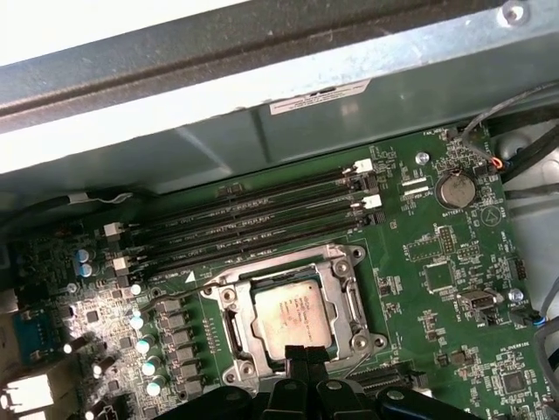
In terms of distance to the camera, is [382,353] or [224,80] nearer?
[224,80]

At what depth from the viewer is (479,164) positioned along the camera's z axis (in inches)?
8.24

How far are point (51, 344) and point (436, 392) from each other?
0.787 ft

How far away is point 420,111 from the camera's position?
165 mm

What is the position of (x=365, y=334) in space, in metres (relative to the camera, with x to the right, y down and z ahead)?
(0.051, 0.072, 0.205)

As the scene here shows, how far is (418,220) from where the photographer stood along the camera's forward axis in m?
0.210

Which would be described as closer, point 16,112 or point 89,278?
point 16,112

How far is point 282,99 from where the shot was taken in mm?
64

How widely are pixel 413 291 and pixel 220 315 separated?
119 millimetres

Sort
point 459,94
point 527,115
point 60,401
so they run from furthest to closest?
point 527,115 → point 60,401 → point 459,94

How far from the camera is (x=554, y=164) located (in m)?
0.226

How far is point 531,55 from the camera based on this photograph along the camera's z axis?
11.9 cm

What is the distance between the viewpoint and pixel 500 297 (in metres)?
0.198

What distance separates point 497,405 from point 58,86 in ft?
0.879

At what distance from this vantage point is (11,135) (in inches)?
2.50

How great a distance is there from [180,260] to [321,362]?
113 mm

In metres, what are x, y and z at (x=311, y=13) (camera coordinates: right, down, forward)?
(0.006, -0.036, 0.061)

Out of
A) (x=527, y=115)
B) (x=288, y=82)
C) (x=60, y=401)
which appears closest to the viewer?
(x=288, y=82)

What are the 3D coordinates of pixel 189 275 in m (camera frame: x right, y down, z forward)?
(-0.056, 0.037, 0.213)

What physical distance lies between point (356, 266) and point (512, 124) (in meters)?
0.140

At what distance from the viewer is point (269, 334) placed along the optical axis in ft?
0.671

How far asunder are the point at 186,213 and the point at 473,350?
0.195 meters
